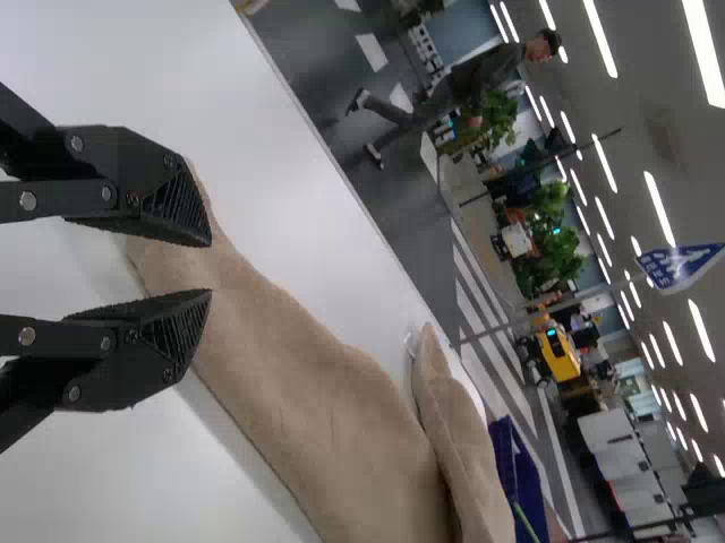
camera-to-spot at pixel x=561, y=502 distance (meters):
5.2
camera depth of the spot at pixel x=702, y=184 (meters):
4.5
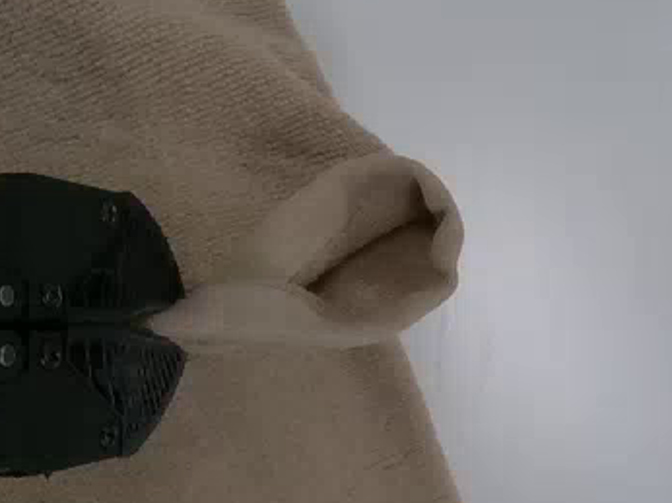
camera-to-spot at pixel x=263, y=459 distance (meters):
0.3
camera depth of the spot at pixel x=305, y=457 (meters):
0.3
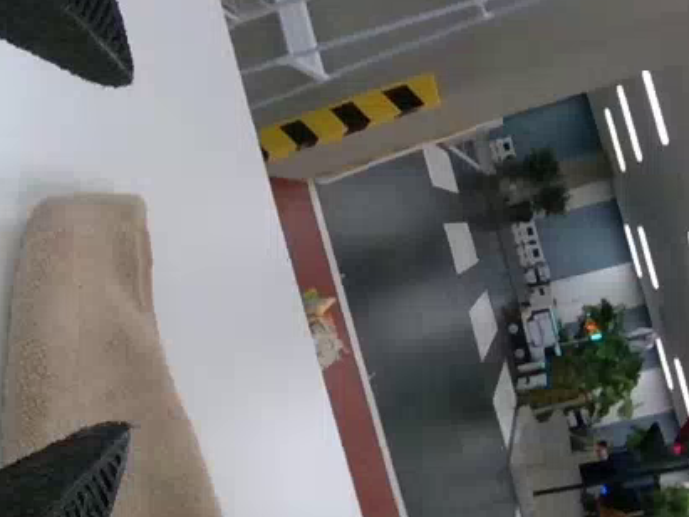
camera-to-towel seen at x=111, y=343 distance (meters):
0.3
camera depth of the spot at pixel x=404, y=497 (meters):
3.2
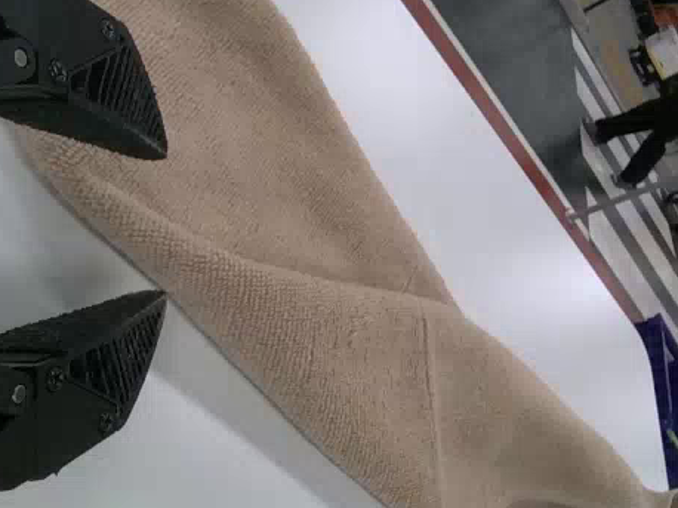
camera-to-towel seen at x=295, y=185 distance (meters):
0.3
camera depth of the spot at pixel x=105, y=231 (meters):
0.2
